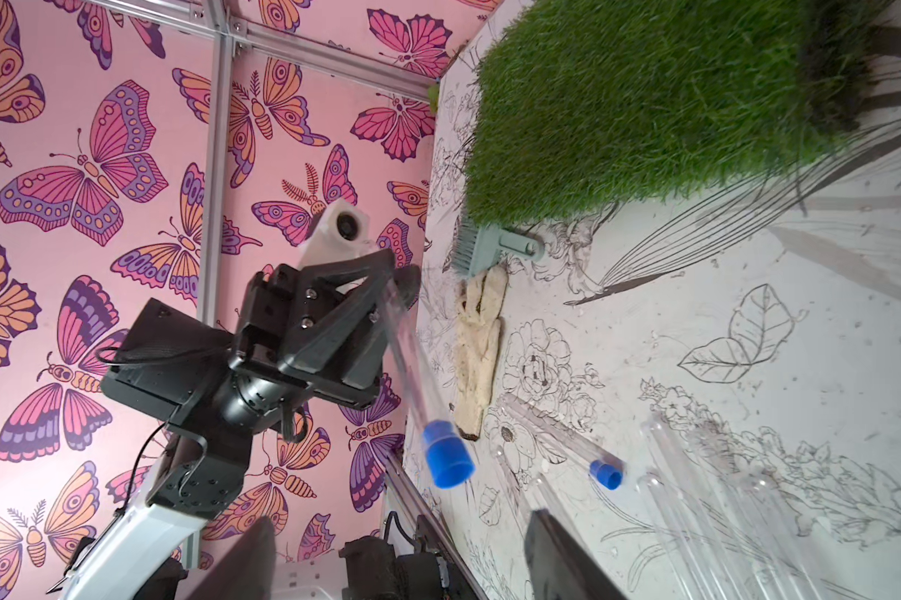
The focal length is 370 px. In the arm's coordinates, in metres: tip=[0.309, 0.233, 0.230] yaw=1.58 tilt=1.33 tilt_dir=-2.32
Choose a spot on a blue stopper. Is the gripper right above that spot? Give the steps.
Blue stopper: pixel (449, 460)
Going straight down, the gripper lands at: (889, 501)
Error right in the image ≈ -0.023 m
Error up in the image ≈ 0.016 m
Image right, in the arm's axes = (cos(yaw), sin(yaw)) = (cos(1.58), sin(1.58)) = (-0.009, 1.000)
Image up, in the arm's axes = (-sin(yaw), cos(yaw)) = (-1.000, -0.009)
Move = error right × image right + error up × image up = -0.023 × (-0.009, 1.000) + 0.016 × (-1.000, -0.009) = (-0.016, -0.023) m
Target = tip + move = (0.309, 0.233) + (-0.016, -0.023) = (0.293, 0.210) m
Distance to move = √((-0.016)² + (-0.023)²) = 0.028 m
Lined up (within 0.02 m)? 0.028 ≥ 0.02, so no
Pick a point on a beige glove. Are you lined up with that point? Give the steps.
Beige glove: pixel (486, 287)
Going straight down, the gripper lands at: (889, 501)
Error right in the image ≈ -0.282 m
Error up in the image ≈ 0.194 m
Image right, in the arm's axes = (cos(yaw), sin(yaw)) = (cos(1.58), sin(1.58)) = (-0.009, 1.000)
Image up, in the arm's axes = (-sin(yaw), cos(yaw)) = (-1.000, -0.009)
Move = error right × image right + error up × image up = -0.282 × (-0.009, 1.000) + 0.194 × (-1.000, -0.009) = (-0.191, -0.284) m
Target = tip + move = (0.309, 0.233) + (-0.191, -0.284) = (0.118, -0.051) m
Distance to move = √((-0.191)² + (-0.284)²) = 0.342 m
Lined up (within 0.02 m)? 0.342 ≥ 0.02, so no
